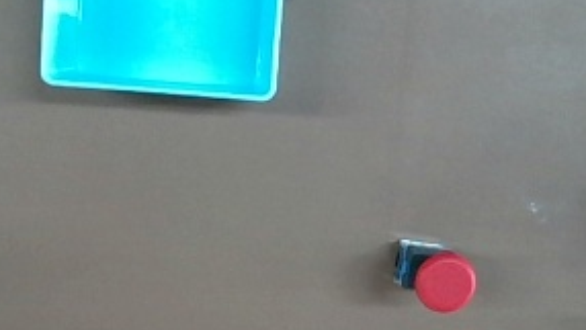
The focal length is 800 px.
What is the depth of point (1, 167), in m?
0.561
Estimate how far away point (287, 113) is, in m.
0.559
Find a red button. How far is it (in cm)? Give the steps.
Pixel: (445, 277)
Edges: (424, 303), (468, 260)
Span in pixels = sqrt((468 - 424)**2 + (303 - 260)**2) = 62 px
Actual span ~ 3.9 cm
Distance from the camera = focal length * actual span / span in pixels = 800 * 3.9 / 62 = 50.3 cm
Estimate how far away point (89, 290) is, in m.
0.576
